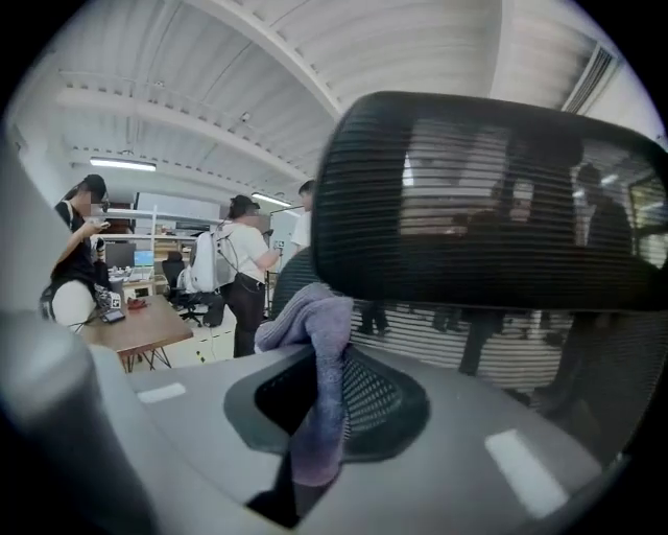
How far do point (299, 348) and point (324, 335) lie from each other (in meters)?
0.018

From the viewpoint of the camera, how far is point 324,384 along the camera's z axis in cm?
8.5

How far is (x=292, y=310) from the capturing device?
0.093 meters

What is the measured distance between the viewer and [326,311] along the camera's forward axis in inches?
3.55

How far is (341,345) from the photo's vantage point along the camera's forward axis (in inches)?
3.48

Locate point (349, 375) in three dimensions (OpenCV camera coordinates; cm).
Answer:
(1.0, 7.0, 8.5)

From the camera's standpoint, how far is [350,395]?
81 millimetres

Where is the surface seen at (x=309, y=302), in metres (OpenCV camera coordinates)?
(-0.014, 0.024, 0.093)

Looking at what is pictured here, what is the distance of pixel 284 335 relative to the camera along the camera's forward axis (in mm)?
94

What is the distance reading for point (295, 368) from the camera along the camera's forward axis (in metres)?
0.072

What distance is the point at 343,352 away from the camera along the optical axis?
90 mm
